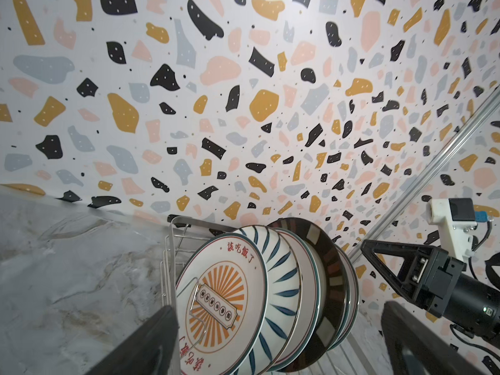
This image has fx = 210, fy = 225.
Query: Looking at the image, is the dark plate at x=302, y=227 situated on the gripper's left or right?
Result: Right!
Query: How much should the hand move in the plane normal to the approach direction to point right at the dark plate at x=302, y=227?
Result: The gripper should go 1.8 inches right and 5.0 inches down.
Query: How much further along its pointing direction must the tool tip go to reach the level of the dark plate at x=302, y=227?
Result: 10.0 inches ahead.
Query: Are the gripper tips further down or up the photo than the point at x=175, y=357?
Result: The gripper tips are further up in the photo.
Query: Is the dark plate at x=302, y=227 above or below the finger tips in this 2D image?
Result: In the 2D image, the dark plate at x=302, y=227 is above the finger tips.
